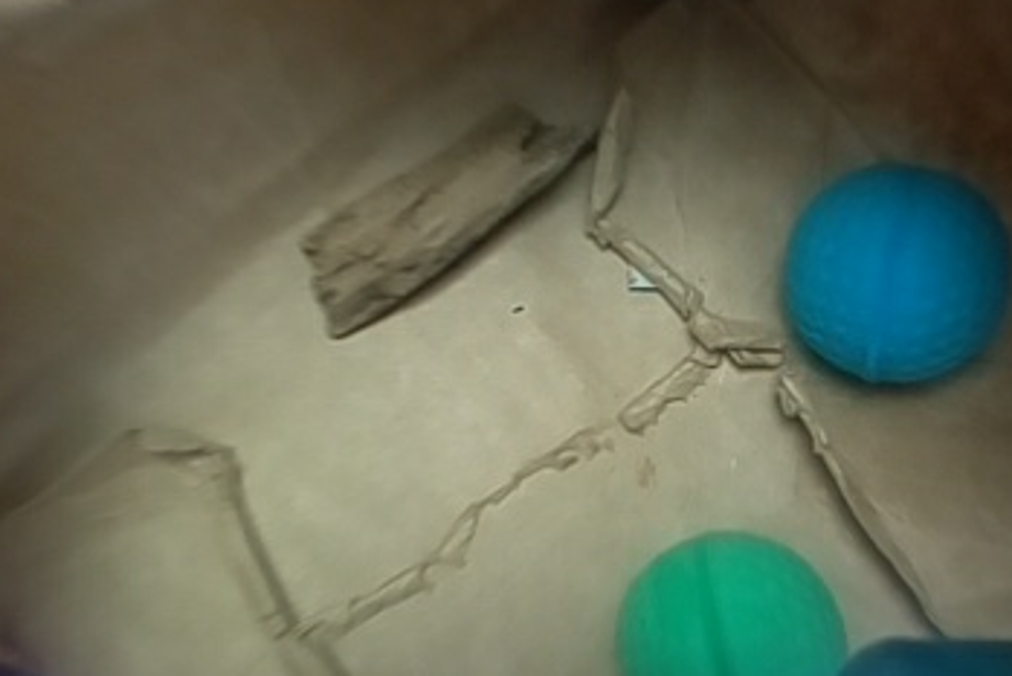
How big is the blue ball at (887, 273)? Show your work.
True size ≈ 3.8 cm
Edges: (791, 254), (1007, 297)
Apparent size = √((1007 - 791)² + (297 - 254)²) = 220 px
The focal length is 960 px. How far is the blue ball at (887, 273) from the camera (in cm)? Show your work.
Depth = focal length × true size / apparent size = 960 × 3.8 / 220 = 16.6 cm
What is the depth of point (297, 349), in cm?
20.3
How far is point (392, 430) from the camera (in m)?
0.200
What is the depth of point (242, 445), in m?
0.200
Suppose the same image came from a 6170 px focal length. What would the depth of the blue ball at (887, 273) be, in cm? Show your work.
Depth = focal length × true size / apparent size = 6170 × 3.8 / 220 = 106.6 cm
